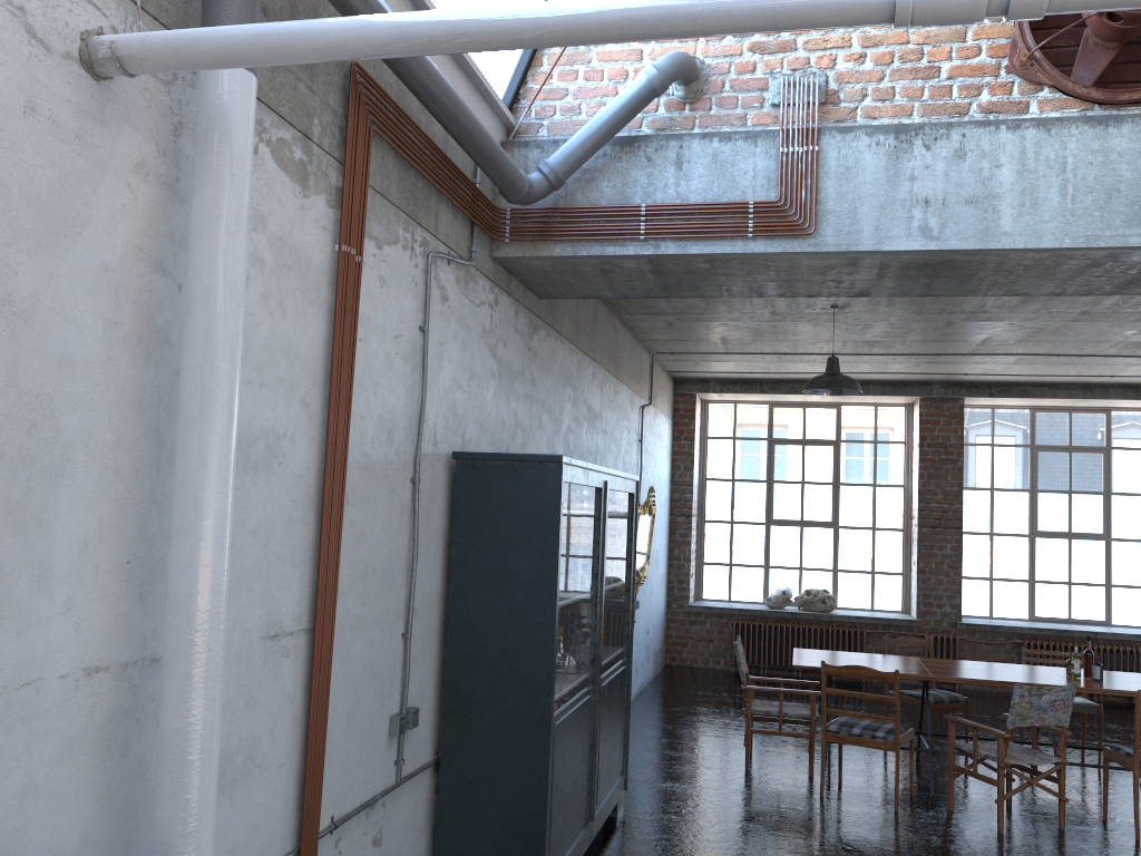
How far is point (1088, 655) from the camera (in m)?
7.751
